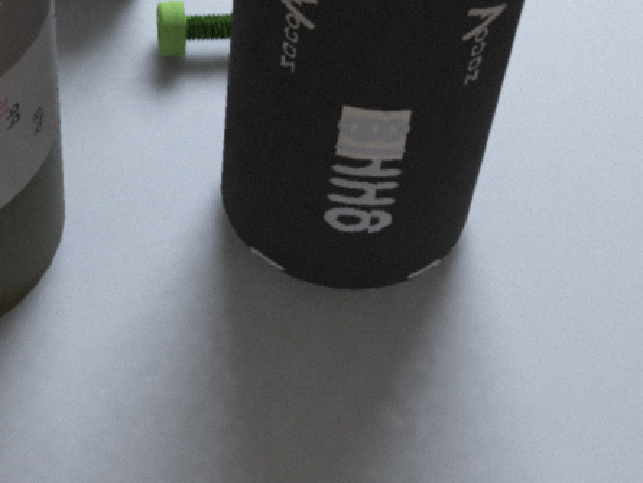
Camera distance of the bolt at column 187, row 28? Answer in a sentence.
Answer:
I'd estimate 43.7 cm.
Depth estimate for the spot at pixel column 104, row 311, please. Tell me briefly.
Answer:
Roughly 38.8 cm.
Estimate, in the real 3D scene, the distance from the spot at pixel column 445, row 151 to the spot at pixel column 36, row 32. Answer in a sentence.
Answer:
That's roughly 9.6 cm.
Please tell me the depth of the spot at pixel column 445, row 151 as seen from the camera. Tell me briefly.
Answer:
Approximately 35.9 cm.
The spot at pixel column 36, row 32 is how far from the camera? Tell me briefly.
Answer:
Depth: 33.2 cm.
